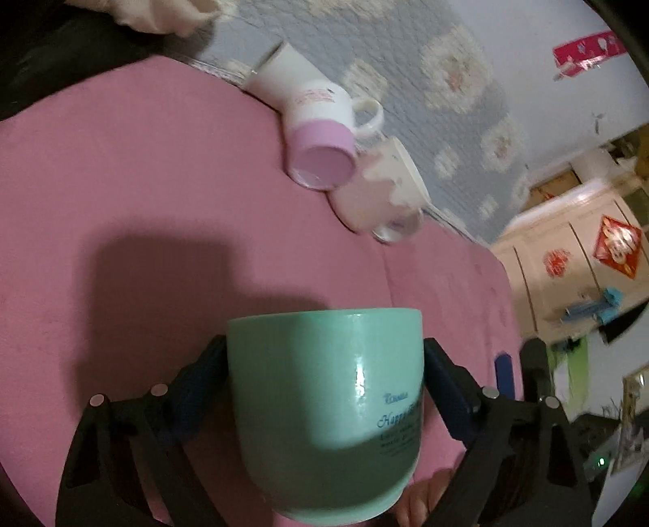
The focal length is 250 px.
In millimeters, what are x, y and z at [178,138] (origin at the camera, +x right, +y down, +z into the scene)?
(-107, -98, 143)

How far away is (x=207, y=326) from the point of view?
0.415 ft

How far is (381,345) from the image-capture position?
0.253 ft

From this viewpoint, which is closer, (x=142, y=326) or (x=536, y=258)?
(x=142, y=326)

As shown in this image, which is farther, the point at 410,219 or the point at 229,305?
the point at 410,219

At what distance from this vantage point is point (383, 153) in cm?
21.7

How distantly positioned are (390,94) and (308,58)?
0.165 meters

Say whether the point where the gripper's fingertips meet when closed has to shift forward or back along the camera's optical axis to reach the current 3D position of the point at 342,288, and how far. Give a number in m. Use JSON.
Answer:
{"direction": "forward", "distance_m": 0.097}

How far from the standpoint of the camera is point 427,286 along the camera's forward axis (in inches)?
14.74

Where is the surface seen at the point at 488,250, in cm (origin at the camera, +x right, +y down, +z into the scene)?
(57.5, -7.1, 72.9)

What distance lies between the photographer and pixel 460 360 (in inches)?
14.48

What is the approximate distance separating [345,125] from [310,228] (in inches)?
4.15

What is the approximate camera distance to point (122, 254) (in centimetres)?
9.9

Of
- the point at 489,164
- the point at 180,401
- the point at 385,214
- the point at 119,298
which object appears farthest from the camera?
the point at 489,164

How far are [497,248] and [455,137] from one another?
51.41 inches

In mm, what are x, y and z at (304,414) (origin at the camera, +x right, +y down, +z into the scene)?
(-6, 46, 69)

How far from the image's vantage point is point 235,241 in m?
0.159

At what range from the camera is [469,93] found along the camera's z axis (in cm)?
36.8

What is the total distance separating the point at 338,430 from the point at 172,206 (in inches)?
5.74

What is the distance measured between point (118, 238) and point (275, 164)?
0.516 feet

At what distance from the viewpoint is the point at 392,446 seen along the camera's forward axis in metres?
0.072

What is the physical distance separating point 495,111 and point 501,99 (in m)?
0.040

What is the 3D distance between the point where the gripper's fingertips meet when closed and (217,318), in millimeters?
61

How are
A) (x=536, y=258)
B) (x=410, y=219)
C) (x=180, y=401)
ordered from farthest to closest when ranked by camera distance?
1. (x=536, y=258)
2. (x=410, y=219)
3. (x=180, y=401)

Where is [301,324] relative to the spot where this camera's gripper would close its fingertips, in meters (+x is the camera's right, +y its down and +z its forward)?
(-0.006, -0.019, -0.057)

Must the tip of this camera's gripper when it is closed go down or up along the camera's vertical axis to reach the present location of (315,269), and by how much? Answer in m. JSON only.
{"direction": "up", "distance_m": 0.036}

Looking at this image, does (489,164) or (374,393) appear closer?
(374,393)
